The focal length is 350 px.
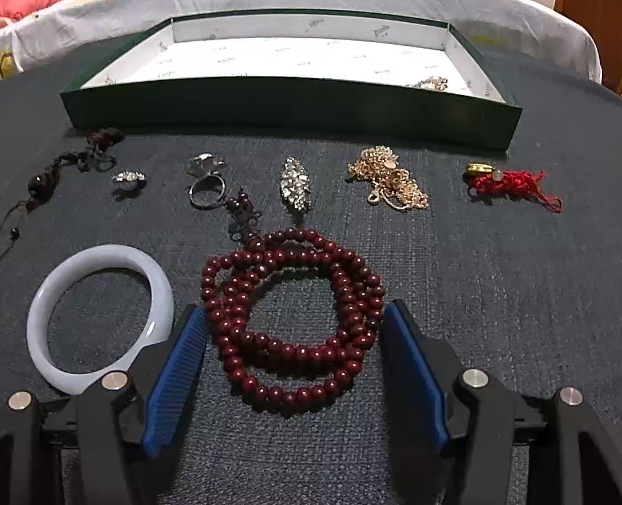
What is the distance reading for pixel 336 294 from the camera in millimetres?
131

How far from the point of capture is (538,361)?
0.368 feet

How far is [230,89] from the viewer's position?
189mm

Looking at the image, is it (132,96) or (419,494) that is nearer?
(419,494)

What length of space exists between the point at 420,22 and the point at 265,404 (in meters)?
0.382

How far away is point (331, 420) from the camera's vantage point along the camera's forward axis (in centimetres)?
10.4

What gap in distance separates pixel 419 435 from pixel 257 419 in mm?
53

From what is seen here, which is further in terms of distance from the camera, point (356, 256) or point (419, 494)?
point (356, 256)

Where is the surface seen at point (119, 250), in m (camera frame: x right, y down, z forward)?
(-0.083, 0.001, 0.136)

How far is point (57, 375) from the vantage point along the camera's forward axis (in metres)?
0.098

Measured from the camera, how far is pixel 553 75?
31.4 cm

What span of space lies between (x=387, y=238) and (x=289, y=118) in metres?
0.102

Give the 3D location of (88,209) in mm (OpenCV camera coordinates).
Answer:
(-122, -22, 164)

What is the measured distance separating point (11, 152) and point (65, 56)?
15.49 inches

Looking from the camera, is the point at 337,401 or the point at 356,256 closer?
the point at 337,401

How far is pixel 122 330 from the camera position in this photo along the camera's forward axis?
4.76 inches

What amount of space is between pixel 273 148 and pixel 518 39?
0.572 metres

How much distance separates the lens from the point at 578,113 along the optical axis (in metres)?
0.256

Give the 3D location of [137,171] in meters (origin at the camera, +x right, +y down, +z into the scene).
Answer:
(-0.102, -0.046, 0.184)

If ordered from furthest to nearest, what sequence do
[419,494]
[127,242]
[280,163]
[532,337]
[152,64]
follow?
[152,64] > [280,163] > [127,242] > [532,337] > [419,494]

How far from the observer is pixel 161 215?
0.161 m

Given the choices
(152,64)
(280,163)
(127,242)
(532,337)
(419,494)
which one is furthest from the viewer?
(152,64)

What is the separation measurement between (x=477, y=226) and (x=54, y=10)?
0.929 meters
